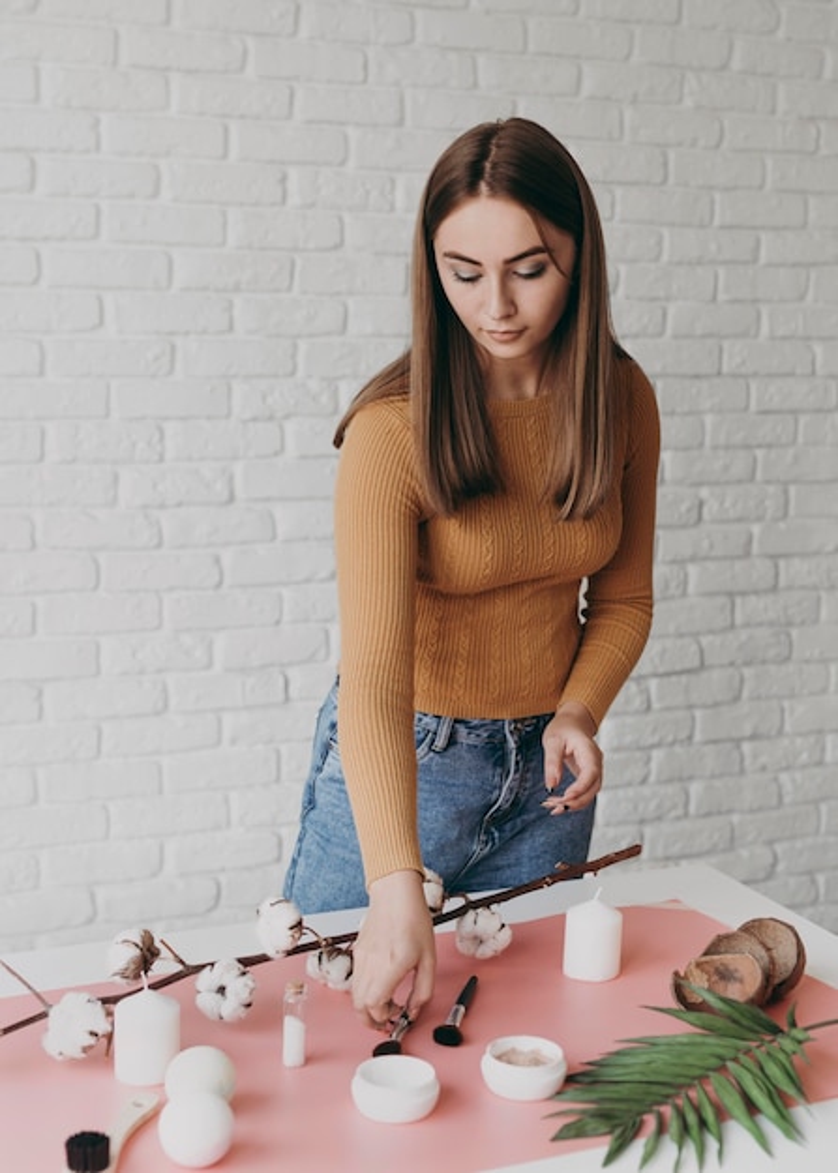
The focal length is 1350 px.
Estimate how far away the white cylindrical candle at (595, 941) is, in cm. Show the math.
Opposite edges: (600, 888), (595, 983)
Actual size across the line of sight ≈ 9.7 cm
Size in pixels = √((600 - 595)² + (983 - 888)²) = 95 px
Depth = focal length × actual size / size in pixels = 1350 × 9.7 / 95 = 137.8 cm
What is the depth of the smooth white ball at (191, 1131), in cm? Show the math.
Opposite edges: (157, 1131), (234, 1131)
Actual size across the line of sight ≈ 5.8 cm
Size in pixels = 234 - 157 = 77 px
Depth = focal length × actual size / size in pixels = 1350 × 5.8 / 77 = 101.7 cm
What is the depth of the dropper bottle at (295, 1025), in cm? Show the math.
Opposite edges: (294, 983), (293, 1068)
Actual size across the line of sight ≈ 7.5 cm
Size in pixels = √((294 - 293)² + (1068 - 983)²) = 85 px
Depth = focal length × actual size / size in pixels = 1350 × 7.5 / 85 = 119.1 cm
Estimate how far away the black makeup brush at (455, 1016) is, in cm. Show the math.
Opposite edges: (472, 975), (451, 1047)
Actual size across the line of sight ≈ 7.0 cm
Size in pixels = √((472 - 451)² + (1047 - 975)²) = 75 px
Depth = focal length × actual size / size in pixels = 1350 × 7.0 / 75 = 126.0 cm
